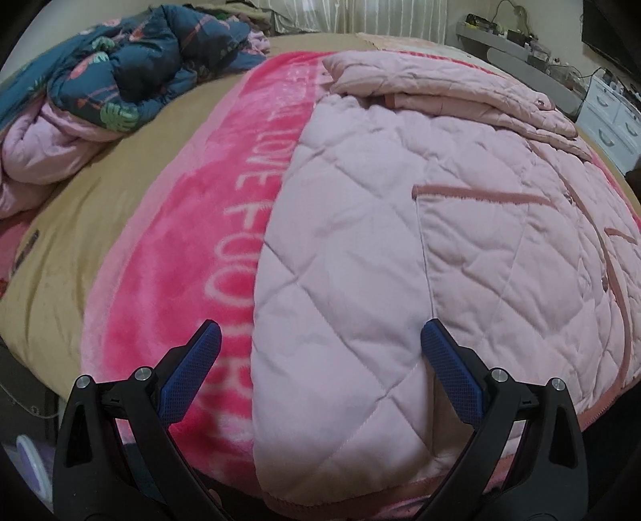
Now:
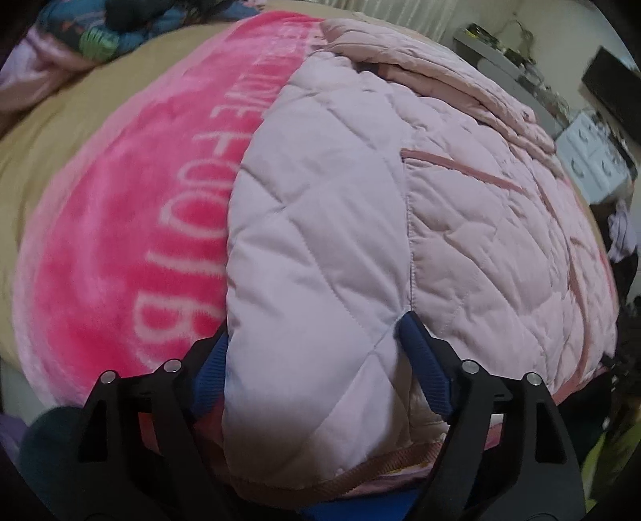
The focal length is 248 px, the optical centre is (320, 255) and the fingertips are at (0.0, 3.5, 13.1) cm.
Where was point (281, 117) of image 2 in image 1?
[293, 187]
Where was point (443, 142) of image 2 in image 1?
[455, 168]
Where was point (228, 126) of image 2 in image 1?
[253, 196]
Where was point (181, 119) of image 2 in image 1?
[211, 193]
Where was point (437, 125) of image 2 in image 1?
[448, 149]
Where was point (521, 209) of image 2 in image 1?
[541, 223]
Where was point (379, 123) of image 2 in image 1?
[386, 167]
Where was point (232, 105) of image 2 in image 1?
[255, 171]
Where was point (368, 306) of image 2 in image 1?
[383, 352]
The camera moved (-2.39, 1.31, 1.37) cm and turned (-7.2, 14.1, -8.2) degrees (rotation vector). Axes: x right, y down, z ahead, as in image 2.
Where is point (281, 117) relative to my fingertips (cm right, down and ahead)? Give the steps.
In image 1: (293, 187)
Lens distortion: too large to triangulate
Estimated depth ≈ 13.9 cm
Right of the camera ≈ -2.4 cm
Down from the camera ≈ -8.8 cm
Offset = (right, down, depth) − fingertips = (-2.4, -8.8, 13.9) − (0.0, 3.5, 13.1) = (-2.4, -12.3, 0.8) cm
Would the fingertips close on that exact spot? no
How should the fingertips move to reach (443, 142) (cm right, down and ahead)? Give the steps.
In image 1: (455, 168)
Lens distortion: noticeable, but triangulation still works here
Without the rotation = (455, 168) rotated by (7.2, -14.1, 8.2) degrees = (400, 158)
Disparity in x = 400 − 443 = -43 px
Pixels from centre = 400 − 320 = 80 px
Depth = (focal length × move right − pixels from centre × move ahead) ÷ disparity = (248 × (-2.39) − 80 × 1.37) ÷ (-43) = (-592.72 − 109.6) ÷ (-43) = -702.32 ÷ (-43) = 16.3 cm
Right of the camera ≈ 9.7 cm
Down from the camera ≈ -8.9 cm
Offset = (right, down, depth) − fingertips = (9.7, -8.9, 16.3) − (0.0, 3.5, 13.1) = (9.7, -12.4, 3.2) cm
Would the fingertips close on that exact spot? no
